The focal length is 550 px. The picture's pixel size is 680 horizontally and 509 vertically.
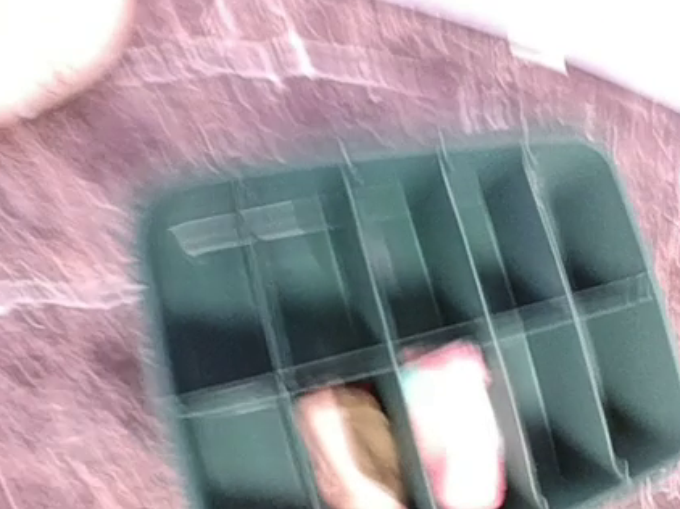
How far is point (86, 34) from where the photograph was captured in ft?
1.18

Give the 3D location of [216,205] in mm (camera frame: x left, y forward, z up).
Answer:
(72, 316, 29)

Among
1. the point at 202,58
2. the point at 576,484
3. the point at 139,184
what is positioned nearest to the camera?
the point at 576,484

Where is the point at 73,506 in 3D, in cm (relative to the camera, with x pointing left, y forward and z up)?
(16.7, 28.8, -14.9)

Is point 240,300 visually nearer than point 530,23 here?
Yes

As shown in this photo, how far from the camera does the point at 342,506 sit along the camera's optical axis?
272 mm

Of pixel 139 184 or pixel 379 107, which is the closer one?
pixel 139 184

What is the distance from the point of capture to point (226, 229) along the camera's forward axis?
0.34 meters

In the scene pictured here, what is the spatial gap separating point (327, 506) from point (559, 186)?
26.6 cm

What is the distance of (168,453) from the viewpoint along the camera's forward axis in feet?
1.01

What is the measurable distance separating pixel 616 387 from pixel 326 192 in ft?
0.77

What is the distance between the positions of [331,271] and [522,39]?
292 mm

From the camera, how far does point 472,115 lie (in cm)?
42.3

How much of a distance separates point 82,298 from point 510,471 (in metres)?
0.28

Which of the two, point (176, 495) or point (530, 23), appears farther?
point (530, 23)

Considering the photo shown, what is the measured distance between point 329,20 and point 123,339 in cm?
29.0

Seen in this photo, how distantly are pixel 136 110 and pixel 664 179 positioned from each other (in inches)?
17.85

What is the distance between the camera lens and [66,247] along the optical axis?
1.098ft

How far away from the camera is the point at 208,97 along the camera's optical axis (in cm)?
38.4

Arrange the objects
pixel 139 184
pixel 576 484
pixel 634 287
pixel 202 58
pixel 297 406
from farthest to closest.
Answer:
pixel 202 58 → pixel 139 184 → pixel 634 287 → pixel 576 484 → pixel 297 406

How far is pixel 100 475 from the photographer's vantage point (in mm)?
297

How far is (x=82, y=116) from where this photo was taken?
363 millimetres

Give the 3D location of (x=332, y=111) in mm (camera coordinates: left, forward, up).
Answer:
(6, 399, 105)
